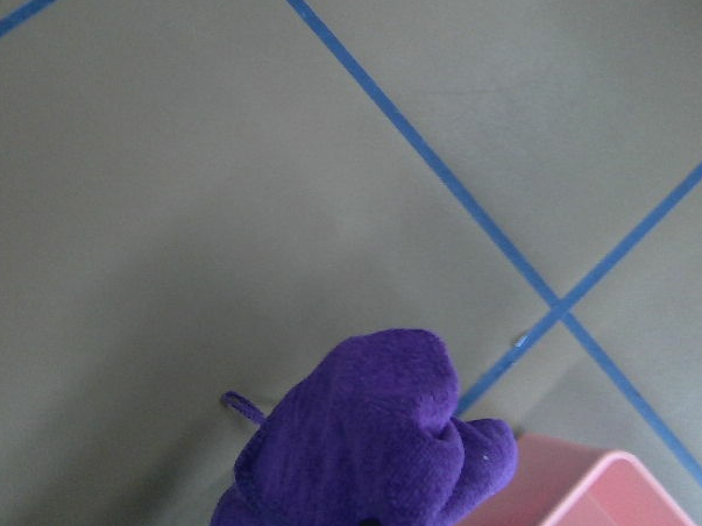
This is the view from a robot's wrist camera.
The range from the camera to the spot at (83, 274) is 35.0 centimetres.
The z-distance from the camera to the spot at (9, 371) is 33.8 centimetres.
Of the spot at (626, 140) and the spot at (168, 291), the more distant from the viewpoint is the spot at (626, 140).
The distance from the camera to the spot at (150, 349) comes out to 35.3 centimetres.
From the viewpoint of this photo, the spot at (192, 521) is 34.9 centimetres away.
